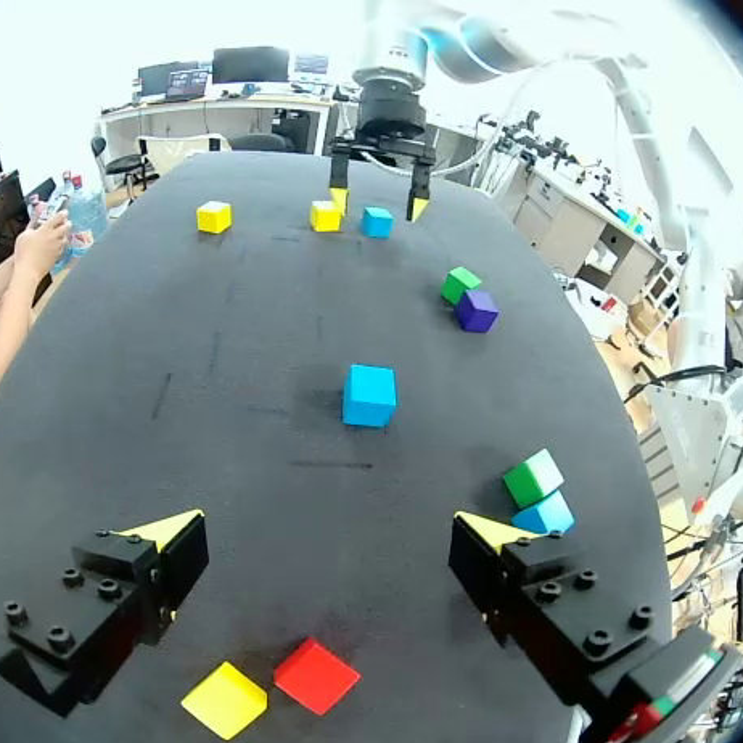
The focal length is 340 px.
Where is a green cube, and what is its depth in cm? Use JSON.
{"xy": [534, 478], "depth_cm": 20.1}
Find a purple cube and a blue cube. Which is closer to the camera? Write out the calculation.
Purple cube: pixel (475, 312), depth ≈ 29.8 cm
Blue cube: pixel (370, 389), depth ≈ 22.2 cm
Depths: 22.2 < 29.8
Answer: blue cube
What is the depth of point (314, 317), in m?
0.30
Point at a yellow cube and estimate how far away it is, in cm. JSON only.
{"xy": [213, 216], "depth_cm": 34.3}
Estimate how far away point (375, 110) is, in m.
0.27
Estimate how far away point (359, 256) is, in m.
0.37
